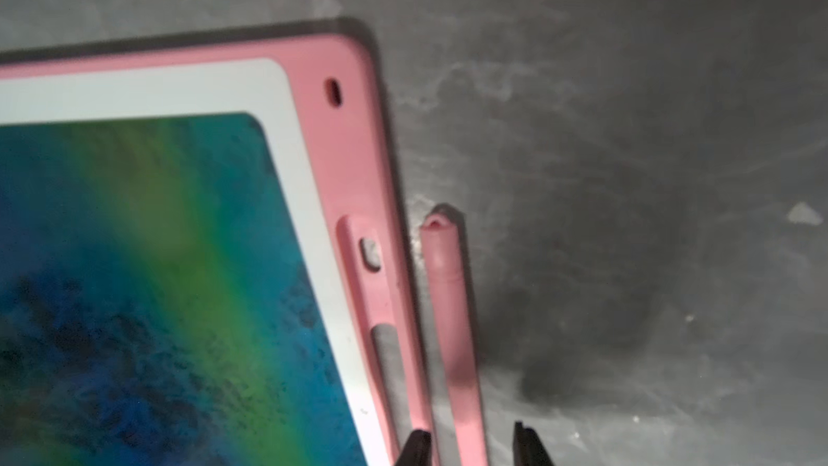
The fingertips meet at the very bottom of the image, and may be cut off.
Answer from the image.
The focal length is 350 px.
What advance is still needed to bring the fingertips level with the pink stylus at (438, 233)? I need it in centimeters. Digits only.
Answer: 1.1
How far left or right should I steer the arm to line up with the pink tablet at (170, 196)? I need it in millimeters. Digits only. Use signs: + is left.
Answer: 72
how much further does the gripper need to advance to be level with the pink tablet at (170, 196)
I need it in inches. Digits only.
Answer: 0.9
